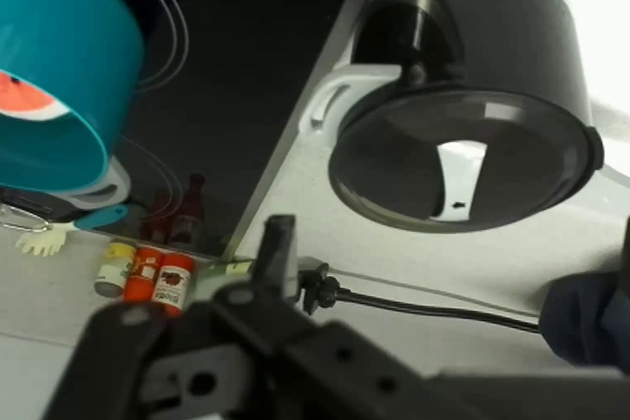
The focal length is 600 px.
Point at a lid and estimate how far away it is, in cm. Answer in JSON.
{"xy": [456, 159], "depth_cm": 24.5}
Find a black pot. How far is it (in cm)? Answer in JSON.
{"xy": [449, 118], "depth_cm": 22.7}
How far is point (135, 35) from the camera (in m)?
0.320
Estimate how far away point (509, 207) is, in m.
0.274
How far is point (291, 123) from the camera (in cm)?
40.3
